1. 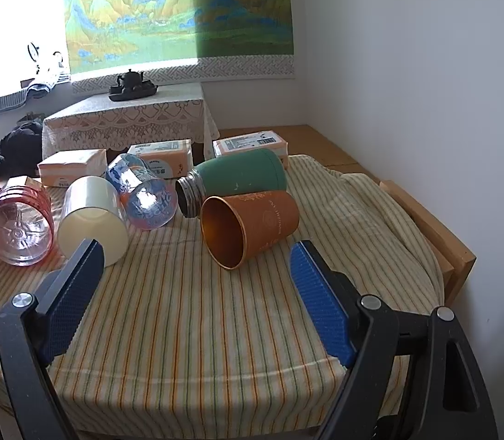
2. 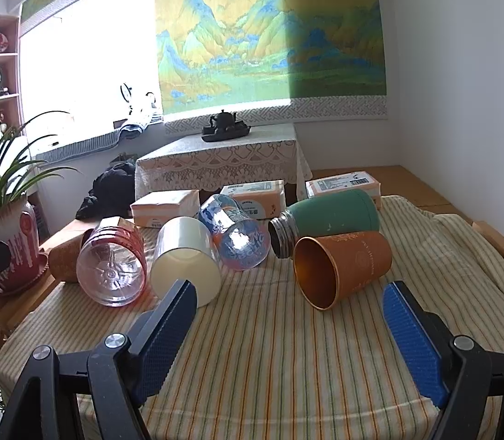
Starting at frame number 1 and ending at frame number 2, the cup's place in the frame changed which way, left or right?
right

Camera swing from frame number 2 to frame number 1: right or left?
right

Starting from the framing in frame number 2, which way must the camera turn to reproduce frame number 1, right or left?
right

